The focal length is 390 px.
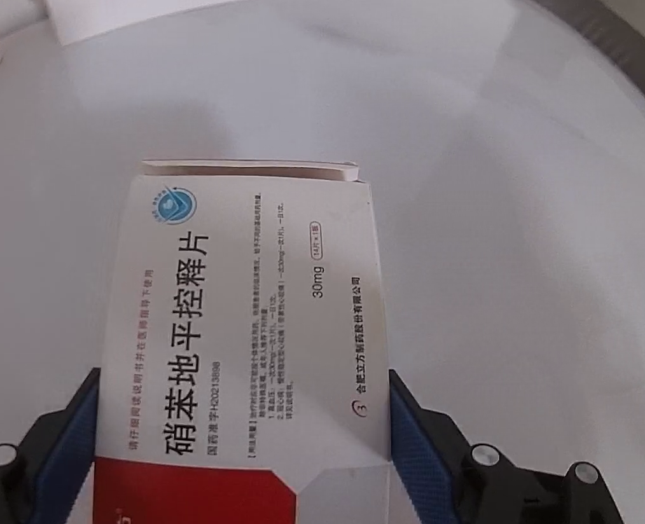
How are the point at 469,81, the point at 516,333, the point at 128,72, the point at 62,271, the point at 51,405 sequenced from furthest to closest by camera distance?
the point at 469,81, the point at 128,72, the point at 516,333, the point at 62,271, the point at 51,405

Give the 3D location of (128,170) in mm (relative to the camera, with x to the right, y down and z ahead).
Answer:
(-100, -50, 183)

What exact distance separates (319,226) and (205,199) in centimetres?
3.5

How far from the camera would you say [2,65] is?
0.21m

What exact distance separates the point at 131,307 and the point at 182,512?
0.186 ft

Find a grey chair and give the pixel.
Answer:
[631, 37]

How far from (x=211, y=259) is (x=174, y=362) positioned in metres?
0.03

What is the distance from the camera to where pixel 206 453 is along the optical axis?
0.279 ft

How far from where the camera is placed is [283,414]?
9.2cm

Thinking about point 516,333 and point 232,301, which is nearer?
point 232,301

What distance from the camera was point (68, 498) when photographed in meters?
0.06

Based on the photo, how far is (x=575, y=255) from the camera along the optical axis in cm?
22.6

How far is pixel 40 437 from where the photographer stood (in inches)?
2.44

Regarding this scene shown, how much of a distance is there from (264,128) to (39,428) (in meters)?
0.19

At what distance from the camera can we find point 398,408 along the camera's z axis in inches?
3.75

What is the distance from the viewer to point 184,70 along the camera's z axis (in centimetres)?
22.6

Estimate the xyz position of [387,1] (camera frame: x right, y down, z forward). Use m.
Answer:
(0.079, -0.259, 0.328)

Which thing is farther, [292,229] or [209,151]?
[209,151]
